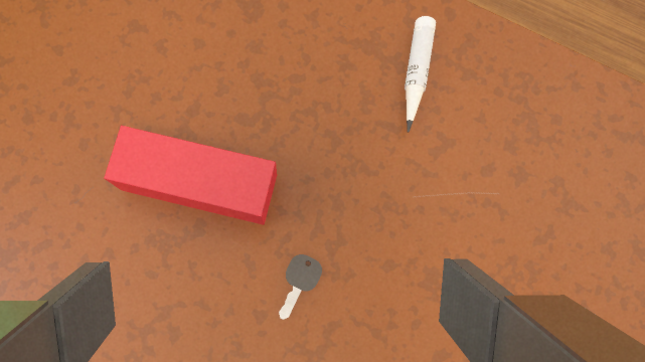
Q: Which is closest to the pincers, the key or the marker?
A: key
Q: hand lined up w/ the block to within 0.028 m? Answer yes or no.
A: No.
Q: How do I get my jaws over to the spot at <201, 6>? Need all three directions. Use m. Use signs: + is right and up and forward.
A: (-0.057, 0.135, 0.250)
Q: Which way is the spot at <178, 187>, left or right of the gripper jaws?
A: left
